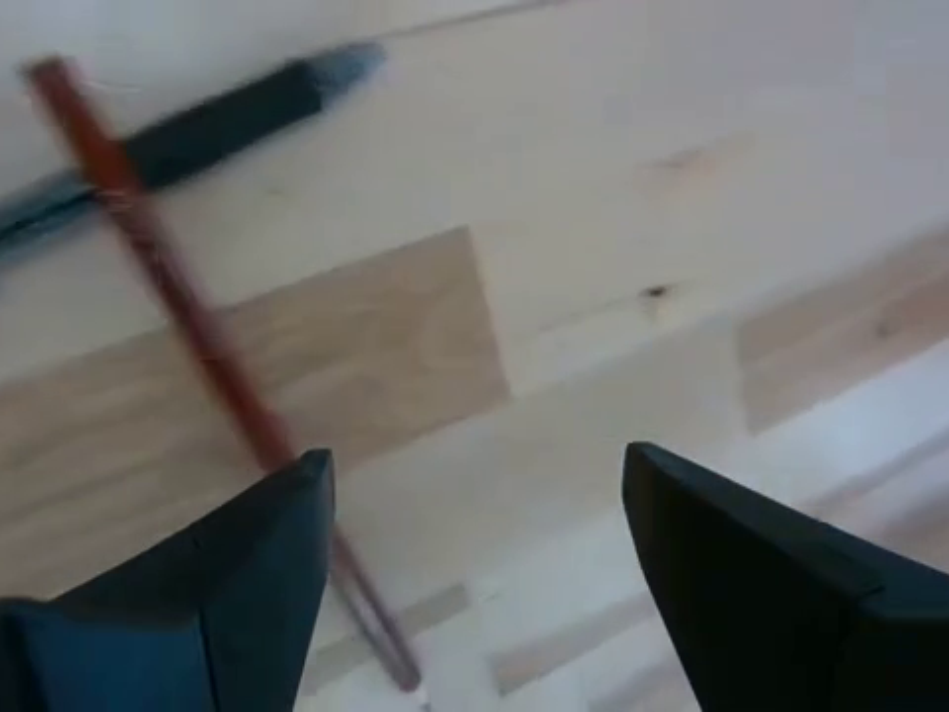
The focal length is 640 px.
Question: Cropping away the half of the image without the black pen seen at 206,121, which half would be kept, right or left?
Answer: Left.

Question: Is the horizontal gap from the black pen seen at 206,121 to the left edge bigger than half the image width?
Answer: No.

